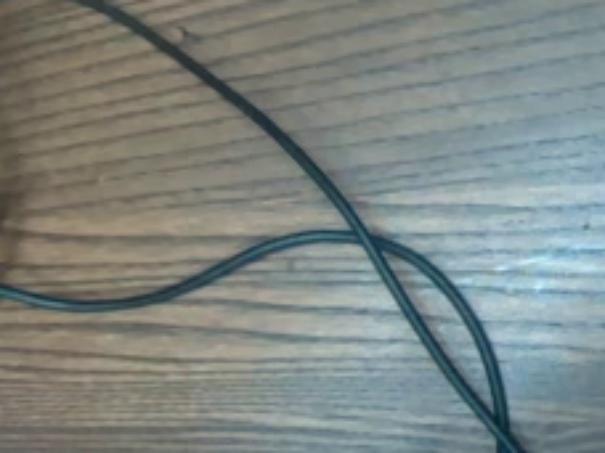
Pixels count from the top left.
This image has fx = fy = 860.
estimated 3D distance, the spot at pixel (489, 388) to the spot at pixel (455, 25): 5 inches
depth at the spot at pixel (396, 446): 11 inches
depth of the spot at pixel (139, 327): 12 inches
distance between the spot at pixel (333, 160) and the spot at pixel (396, 446): 4 inches
the spot at pixel (489, 388) depth: 11 inches
